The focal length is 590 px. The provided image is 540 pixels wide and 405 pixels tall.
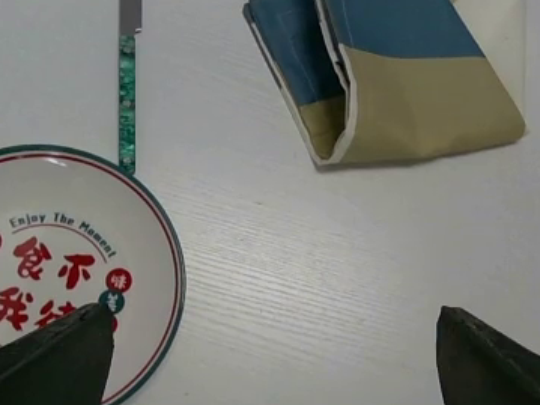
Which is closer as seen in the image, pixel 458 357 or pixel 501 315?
pixel 458 357

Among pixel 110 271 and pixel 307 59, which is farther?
pixel 307 59

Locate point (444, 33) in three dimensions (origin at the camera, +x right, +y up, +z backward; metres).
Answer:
(0.152, 0.146, -0.520)

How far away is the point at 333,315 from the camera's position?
457 millimetres

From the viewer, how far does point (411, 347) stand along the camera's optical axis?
0.46 m

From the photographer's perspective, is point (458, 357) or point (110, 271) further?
point (110, 271)

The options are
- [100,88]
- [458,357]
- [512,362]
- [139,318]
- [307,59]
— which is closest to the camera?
[512,362]

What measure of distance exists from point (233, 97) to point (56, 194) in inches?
6.30

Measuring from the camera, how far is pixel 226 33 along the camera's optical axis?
20.10 inches

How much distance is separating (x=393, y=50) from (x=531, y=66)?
161 millimetres

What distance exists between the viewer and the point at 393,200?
0.49 m

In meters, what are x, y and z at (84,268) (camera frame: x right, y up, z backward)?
(-0.135, -0.049, -0.433)

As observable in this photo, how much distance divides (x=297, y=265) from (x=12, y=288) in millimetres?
208

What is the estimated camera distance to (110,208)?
0.45 metres

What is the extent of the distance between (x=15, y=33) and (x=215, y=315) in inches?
10.57

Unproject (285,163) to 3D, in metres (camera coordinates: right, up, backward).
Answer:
(0.013, 0.031, -0.487)

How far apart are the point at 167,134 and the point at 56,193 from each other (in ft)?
0.31

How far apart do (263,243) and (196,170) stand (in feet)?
0.26

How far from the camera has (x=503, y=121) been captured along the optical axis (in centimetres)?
52.4

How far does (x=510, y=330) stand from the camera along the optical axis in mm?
481

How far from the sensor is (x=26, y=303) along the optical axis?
1.374 feet

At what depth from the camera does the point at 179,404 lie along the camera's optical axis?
41.8 centimetres

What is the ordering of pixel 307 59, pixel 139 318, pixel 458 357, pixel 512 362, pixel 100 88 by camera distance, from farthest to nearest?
1. pixel 307 59
2. pixel 100 88
3. pixel 139 318
4. pixel 458 357
5. pixel 512 362
